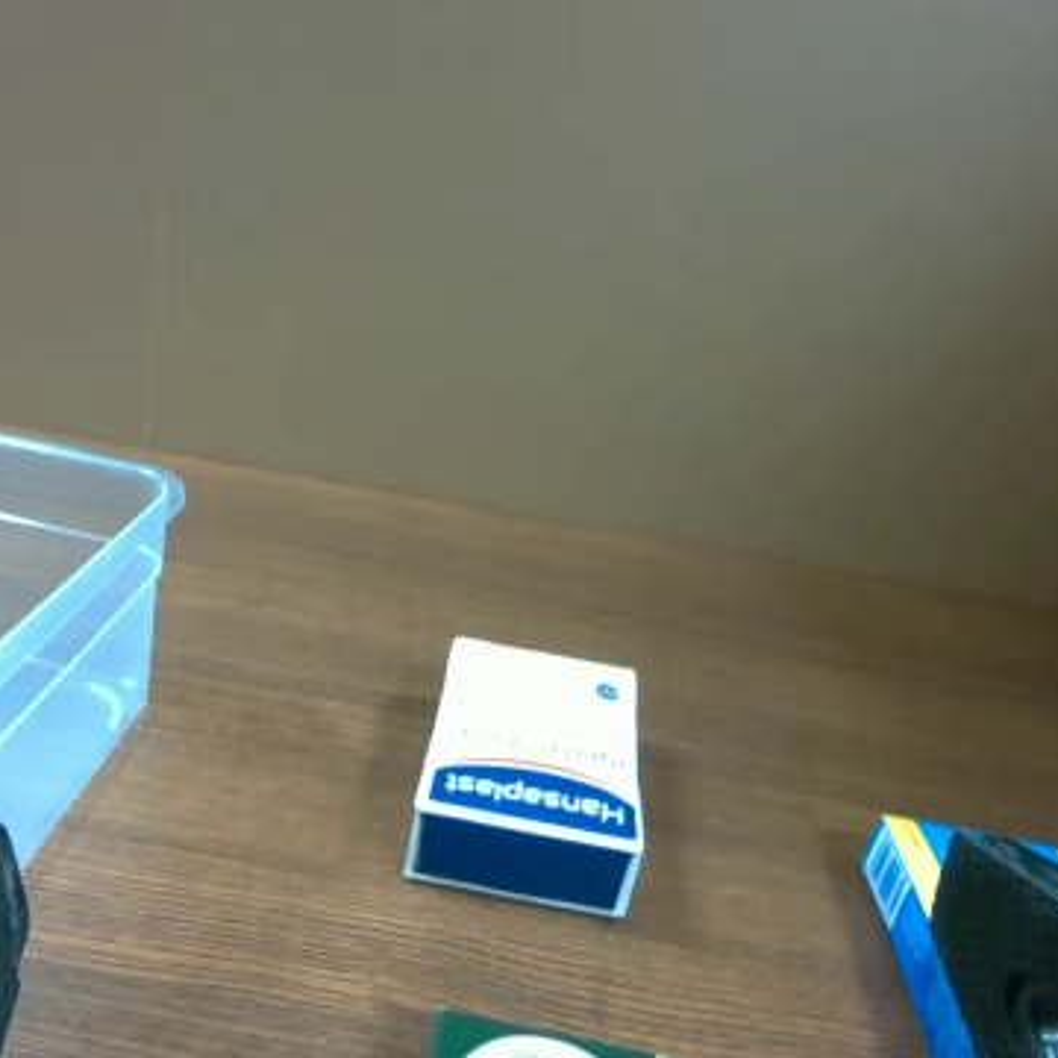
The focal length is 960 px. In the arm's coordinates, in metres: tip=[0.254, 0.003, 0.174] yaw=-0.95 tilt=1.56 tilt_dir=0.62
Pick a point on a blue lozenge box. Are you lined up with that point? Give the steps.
Blue lozenge box: pixel (530, 821)
Going straight down, the gripper lands: below the picture
Gap right in the picture: about 0.035 m
Gap up in the picture: about 0.180 m
Picture right, in the arm's axes = (cos(yaw), sin(yaw)) = (cos(-0.95), sin(-0.95)) = (0.582, -0.813)
Picture up, in the arm's axes = (-sin(yaw), cos(yaw)) = (0.813, 0.582)
Move = gap right * picture right + gap up * picture up = 0.035 * (0.582, -0.813) + 0.180 * (0.813, 0.582) = (0.167, 0.076) m
New position = tip + move = (0.254, 0.003) + (0.167, 0.076) = (0.421, 0.079) m
Distance to move = sqrt(0.167^2 + 0.076^2) = 0.183 m
Lined up (within 0.02 m)? 0.183 >= 0.02, so no
